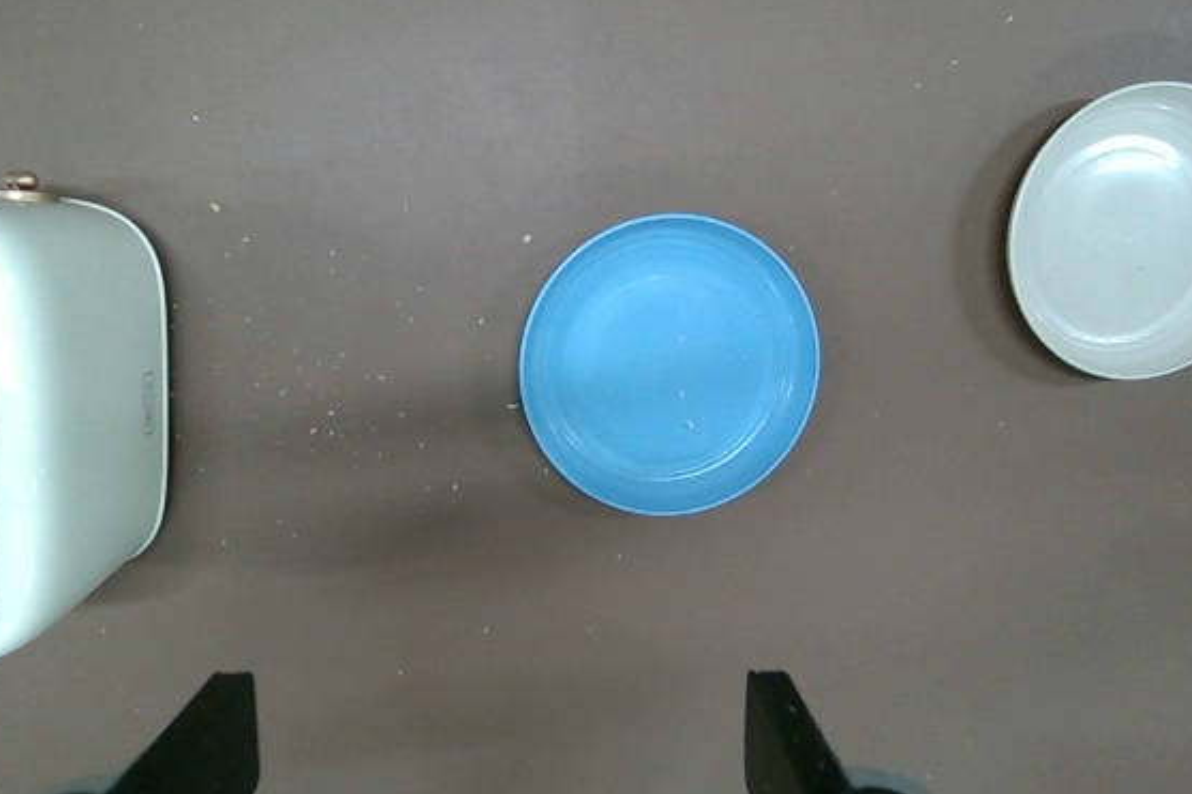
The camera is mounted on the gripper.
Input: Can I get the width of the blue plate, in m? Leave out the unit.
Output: 0.198
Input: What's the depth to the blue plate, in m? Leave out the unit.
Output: 0.555
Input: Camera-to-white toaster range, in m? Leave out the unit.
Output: 0.370
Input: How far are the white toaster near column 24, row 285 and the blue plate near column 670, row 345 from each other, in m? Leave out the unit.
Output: 0.366
